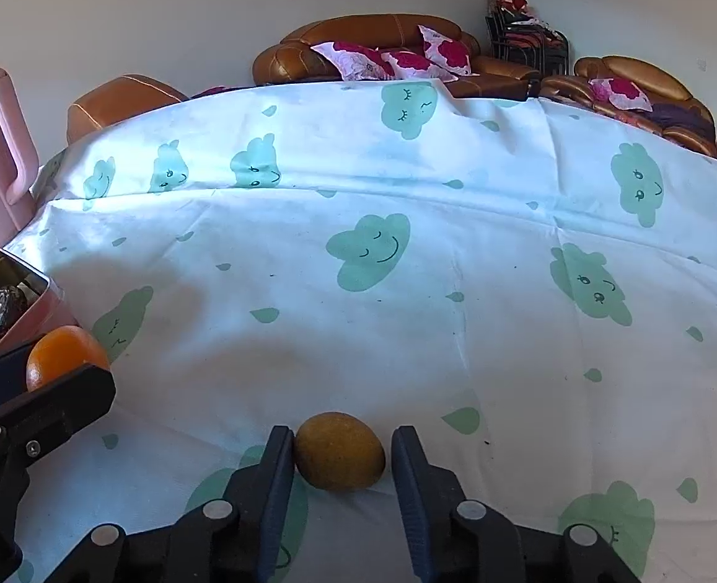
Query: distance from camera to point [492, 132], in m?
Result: approx. 0.236 m
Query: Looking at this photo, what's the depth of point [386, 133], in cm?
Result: approx. 25.6 cm
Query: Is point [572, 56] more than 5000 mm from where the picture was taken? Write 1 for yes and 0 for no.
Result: 0
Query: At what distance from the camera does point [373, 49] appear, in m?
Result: approx. 2.236 m
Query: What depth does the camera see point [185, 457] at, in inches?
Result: approx. 4.9 in
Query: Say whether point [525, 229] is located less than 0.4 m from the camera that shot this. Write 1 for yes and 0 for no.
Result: 1
